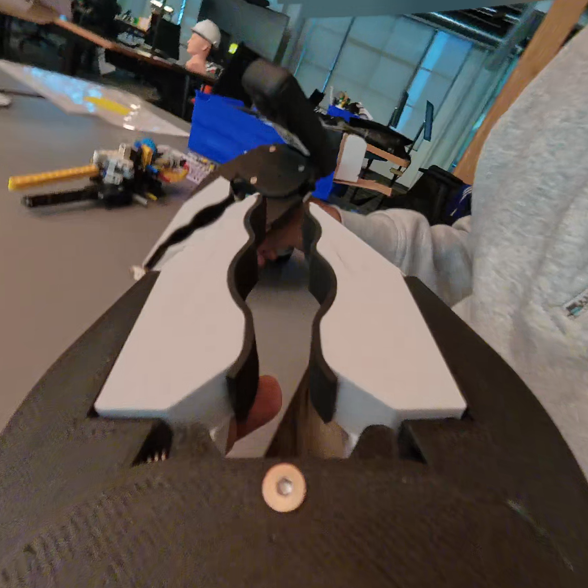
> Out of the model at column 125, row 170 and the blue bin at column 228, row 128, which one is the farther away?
the blue bin
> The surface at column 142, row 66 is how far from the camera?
229.1 cm
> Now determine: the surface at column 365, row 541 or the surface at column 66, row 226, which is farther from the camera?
the surface at column 66, row 226
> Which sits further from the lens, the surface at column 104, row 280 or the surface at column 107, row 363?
the surface at column 104, row 280
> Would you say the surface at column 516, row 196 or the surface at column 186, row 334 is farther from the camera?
the surface at column 516, row 196
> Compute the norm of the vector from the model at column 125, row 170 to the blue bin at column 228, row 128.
30.5 cm
